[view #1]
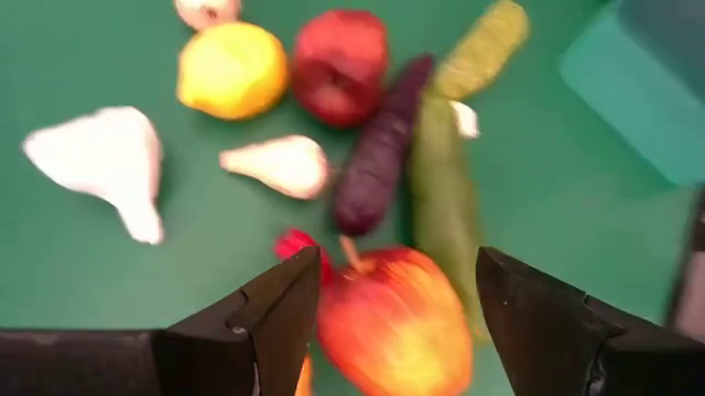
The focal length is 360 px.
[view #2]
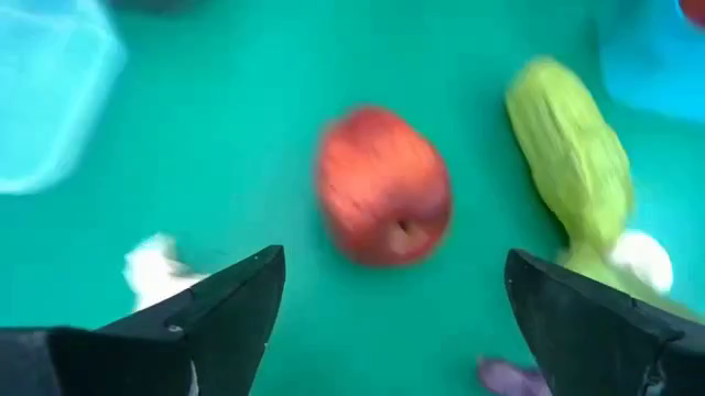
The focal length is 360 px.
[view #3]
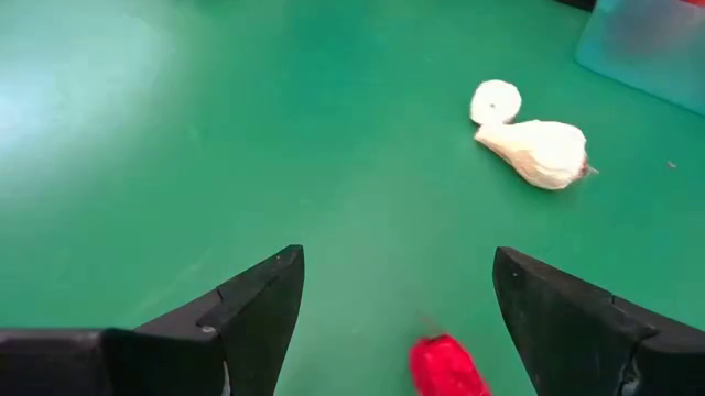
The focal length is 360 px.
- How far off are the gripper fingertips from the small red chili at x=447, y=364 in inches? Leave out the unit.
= 2.9
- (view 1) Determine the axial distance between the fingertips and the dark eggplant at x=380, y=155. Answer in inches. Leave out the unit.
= 5.0
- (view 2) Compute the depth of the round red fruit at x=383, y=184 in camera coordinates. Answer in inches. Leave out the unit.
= 6.2
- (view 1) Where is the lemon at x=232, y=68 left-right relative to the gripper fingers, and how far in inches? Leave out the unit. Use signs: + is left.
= 3.3
